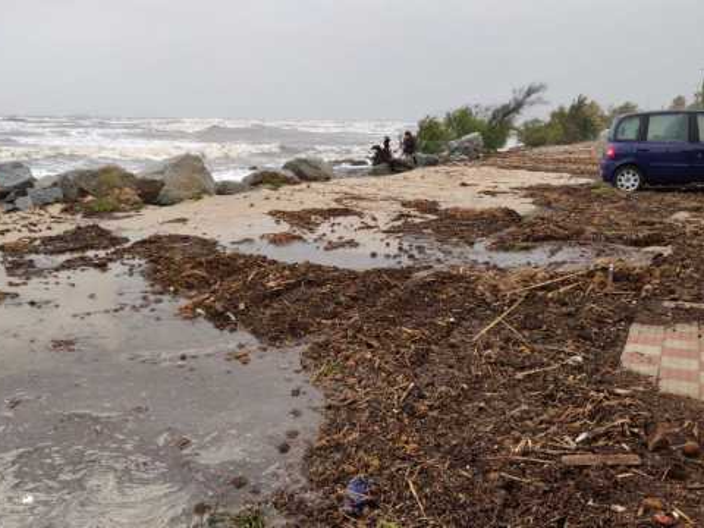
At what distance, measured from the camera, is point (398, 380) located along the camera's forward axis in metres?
4.69

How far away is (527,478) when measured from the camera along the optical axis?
3.26 m

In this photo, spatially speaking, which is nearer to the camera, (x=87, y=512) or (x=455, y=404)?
(x=87, y=512)

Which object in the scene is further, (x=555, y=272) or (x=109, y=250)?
(x=109, y=250)

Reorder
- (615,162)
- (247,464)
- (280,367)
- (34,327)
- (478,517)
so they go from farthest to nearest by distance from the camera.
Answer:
(615,162)
(34,327)
(280,367)
(247,464)
(478,517)

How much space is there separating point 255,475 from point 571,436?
5.81ft

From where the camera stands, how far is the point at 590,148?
30519 mm

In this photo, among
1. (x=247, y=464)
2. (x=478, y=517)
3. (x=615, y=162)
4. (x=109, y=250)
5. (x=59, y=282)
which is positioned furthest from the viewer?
(x=615, y=162)

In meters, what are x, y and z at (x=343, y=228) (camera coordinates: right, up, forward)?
(-0.14, 0.61, 11.13)

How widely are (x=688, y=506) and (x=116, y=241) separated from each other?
30.3ft

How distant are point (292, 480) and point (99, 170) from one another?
13710 millimetres

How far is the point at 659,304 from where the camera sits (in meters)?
5.86

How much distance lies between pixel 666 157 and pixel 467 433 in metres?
11.2

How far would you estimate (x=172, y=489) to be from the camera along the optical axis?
364 cm

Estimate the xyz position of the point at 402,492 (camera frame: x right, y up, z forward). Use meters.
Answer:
(0.26, -1.16, 3.34)

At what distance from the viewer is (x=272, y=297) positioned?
273 inches

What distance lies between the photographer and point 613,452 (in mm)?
3397

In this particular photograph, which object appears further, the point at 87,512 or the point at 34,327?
the point at 34,327

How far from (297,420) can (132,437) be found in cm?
105

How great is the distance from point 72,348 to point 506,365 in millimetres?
3798

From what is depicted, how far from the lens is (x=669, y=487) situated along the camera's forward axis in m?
3.08

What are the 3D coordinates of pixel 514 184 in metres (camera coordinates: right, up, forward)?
(4.19, 2.07, 17.02)

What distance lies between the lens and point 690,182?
1309 cm
